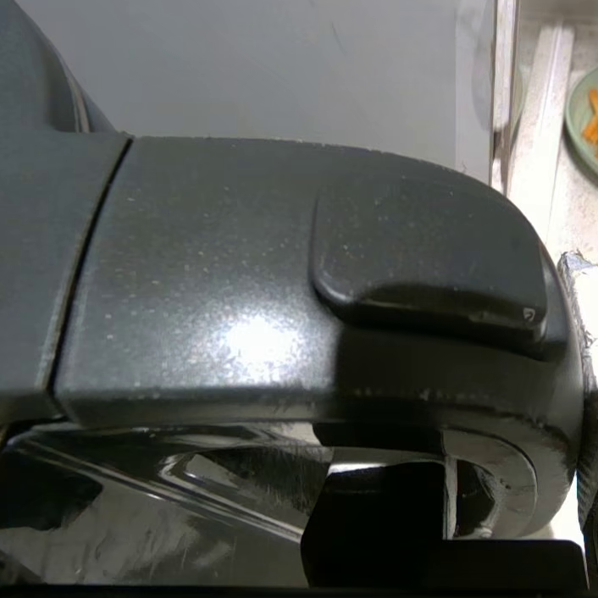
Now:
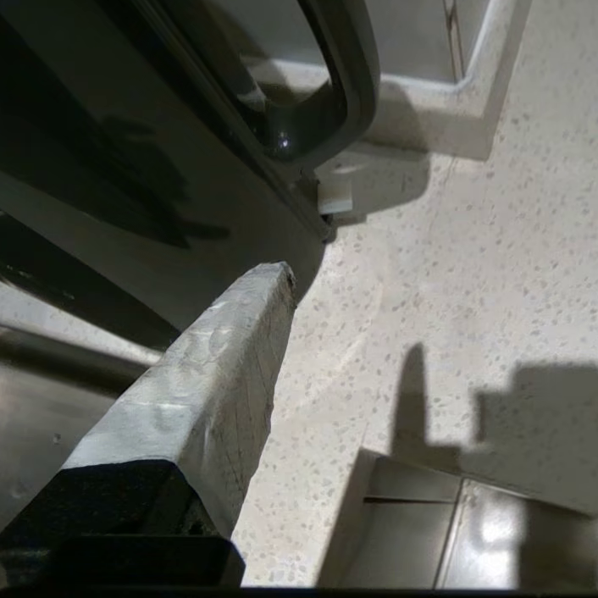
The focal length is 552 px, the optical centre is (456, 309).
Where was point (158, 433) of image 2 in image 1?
moved
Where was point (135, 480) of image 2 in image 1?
on the gripper
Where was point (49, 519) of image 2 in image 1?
on the gripper
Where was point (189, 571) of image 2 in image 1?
on the gripper
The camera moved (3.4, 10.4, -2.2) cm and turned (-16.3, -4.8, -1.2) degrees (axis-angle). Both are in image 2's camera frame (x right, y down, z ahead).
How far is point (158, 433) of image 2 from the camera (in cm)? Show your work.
Same point in image 1: it moved, so can't triangulate
Estimated depth ≈ 8.5 cm
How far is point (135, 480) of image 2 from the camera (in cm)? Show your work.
Same point in image 1: it moves with the camera, so can't triangulate
Estimated depth ≈ 7.8 cm
